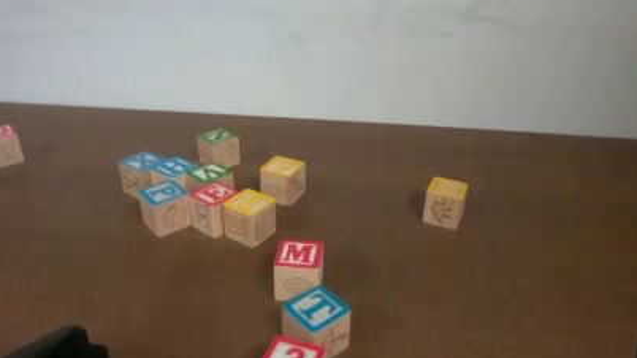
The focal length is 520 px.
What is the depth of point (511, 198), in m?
0.491
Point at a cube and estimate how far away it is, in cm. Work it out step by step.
Location: (300, 252)
Opposite edges: (274, 270), (322, 270)
Apparent size = 322 - 274 = 48 px
Real size ≈ 3.2 cm
Depth = focal length · real size / apparent size = 520 · 3.2 / 48 = 34.7 cm
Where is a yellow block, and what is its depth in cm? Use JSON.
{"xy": [449, 187], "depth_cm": 44.2}
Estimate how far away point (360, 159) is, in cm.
54.6
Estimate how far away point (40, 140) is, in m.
0.553
